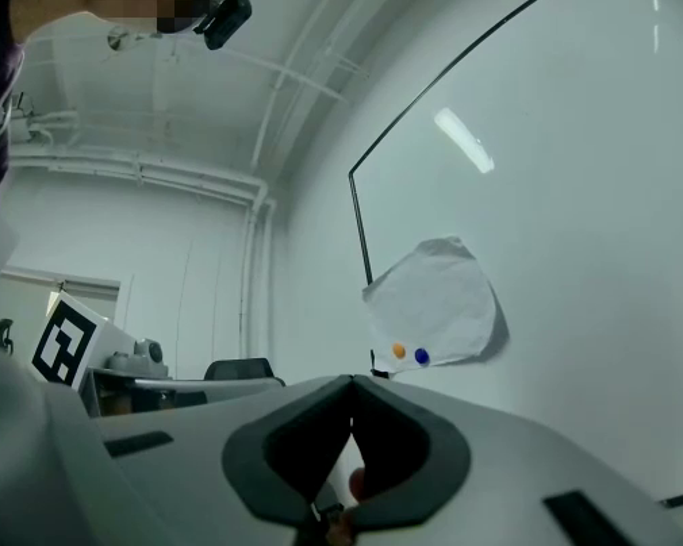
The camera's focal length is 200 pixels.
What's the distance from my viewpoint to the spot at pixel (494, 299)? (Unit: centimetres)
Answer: 24.2 cm, roughly.
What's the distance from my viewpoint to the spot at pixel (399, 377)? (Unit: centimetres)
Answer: 39.3 cm, roughly.
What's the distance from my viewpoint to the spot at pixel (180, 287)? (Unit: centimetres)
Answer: 160.1 cm, roughly.
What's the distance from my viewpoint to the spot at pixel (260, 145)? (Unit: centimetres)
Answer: 181.9 cm, roughly.
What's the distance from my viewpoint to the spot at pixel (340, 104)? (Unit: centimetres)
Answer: 168.7 cm, roughly.
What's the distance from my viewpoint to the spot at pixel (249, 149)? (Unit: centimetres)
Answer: 230.4 cm, roughly.
